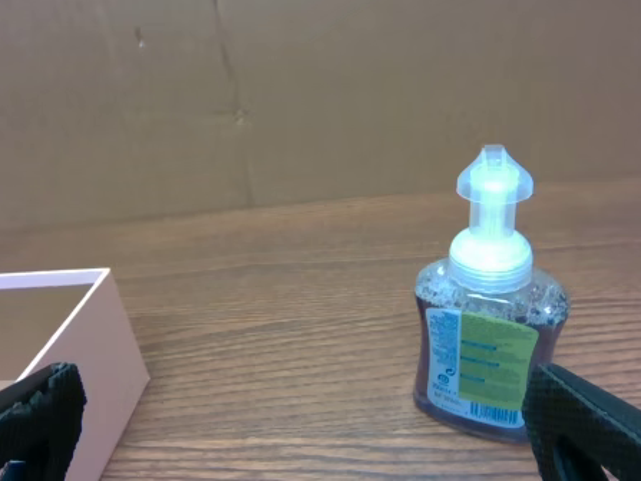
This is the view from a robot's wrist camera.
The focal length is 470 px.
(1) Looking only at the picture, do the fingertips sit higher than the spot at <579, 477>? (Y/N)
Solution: Y
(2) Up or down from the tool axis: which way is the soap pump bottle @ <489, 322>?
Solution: down
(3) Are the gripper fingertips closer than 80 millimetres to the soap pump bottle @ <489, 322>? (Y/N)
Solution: N
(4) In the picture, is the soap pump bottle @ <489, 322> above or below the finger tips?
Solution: above
